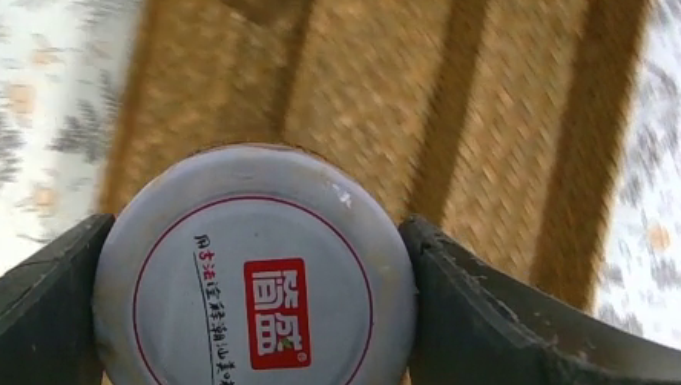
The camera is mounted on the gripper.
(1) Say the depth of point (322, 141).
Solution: 0.385 meters
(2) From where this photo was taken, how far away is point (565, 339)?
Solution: 0.084 meters
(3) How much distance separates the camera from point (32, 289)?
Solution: 0.094 meters
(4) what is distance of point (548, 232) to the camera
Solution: 0.409 meters
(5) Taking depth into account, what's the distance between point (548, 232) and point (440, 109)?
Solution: 0.099 meters
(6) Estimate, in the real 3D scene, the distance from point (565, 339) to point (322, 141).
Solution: 0.307 meters
